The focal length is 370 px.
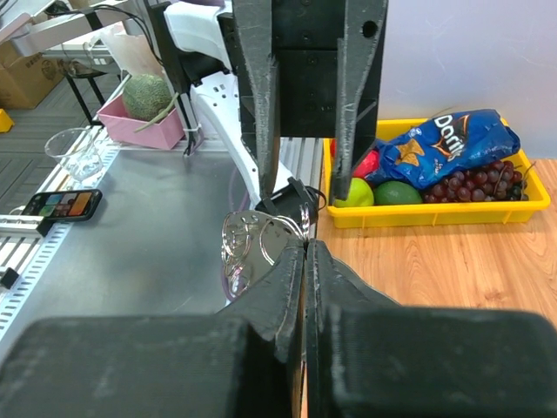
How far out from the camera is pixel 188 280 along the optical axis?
629 millimetres

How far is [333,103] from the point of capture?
212mm

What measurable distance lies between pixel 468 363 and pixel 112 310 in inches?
26.00

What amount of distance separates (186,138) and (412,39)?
527 mm

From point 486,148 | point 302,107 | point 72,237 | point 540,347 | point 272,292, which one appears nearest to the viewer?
point 540,347

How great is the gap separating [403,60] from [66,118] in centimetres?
244.5

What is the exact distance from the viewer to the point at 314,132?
223 millimetres

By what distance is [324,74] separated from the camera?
0.204 m

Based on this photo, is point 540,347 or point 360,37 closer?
point 540,347

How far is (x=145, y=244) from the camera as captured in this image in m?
0.691

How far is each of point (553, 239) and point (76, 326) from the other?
0.747 meters

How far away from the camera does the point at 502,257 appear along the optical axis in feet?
1.940

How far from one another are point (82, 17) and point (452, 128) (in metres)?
0.661

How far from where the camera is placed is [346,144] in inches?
6.05

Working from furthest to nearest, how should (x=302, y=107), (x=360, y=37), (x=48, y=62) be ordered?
(x=48, y=62) → (x=302, y=107) → (x=360, y=37)

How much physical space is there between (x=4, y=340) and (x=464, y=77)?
90.0cm

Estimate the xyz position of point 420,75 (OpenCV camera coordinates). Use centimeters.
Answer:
(27.4, -25.7, 69.7)

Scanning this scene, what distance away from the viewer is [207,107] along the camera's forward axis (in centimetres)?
53.8

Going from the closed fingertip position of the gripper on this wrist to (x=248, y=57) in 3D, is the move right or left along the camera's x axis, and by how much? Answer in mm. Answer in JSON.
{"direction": "left", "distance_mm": 19}

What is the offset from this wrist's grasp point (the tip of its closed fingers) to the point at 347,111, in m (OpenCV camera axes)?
(0.025, -0.059, 0.009)

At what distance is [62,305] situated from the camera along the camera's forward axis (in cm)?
62.9

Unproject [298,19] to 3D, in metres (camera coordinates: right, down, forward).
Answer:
(0.010, -0.098, 0.192)

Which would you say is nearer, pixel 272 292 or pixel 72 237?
pixel 272 292

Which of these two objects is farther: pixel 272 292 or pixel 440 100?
pixel 440 100

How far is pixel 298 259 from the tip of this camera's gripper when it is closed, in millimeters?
27

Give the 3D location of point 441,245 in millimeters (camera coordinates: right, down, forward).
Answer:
(279, 62, 620)

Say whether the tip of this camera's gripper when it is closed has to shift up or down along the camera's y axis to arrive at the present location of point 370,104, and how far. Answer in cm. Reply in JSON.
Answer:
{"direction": "up", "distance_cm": 7.5}
